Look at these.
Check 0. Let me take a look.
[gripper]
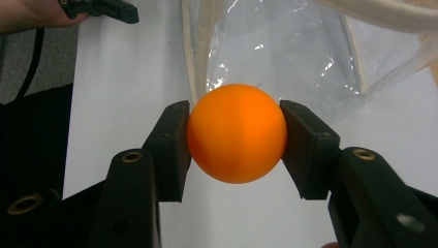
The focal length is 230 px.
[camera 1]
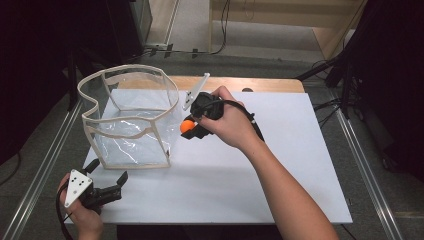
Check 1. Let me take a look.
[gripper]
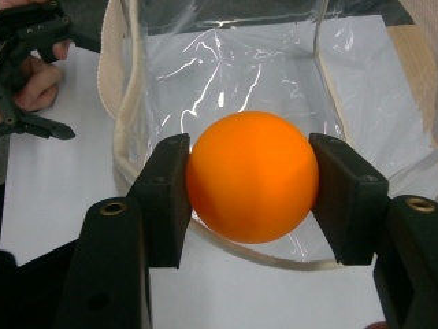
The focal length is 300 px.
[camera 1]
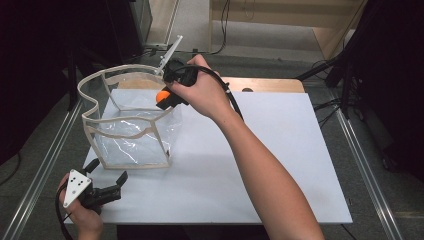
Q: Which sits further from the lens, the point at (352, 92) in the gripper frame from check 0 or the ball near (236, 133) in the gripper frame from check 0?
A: The point at (352, 92) in the gripper frame from check 0
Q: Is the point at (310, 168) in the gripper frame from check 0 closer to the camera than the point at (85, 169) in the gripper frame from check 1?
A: Yes
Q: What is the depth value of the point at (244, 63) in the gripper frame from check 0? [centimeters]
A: 31.4 centimetres
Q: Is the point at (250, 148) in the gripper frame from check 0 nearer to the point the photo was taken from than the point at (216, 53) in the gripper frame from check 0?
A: Yes
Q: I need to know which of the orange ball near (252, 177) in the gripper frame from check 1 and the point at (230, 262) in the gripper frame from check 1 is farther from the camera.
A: The point at (230, 262) in the gripper frame from check 1
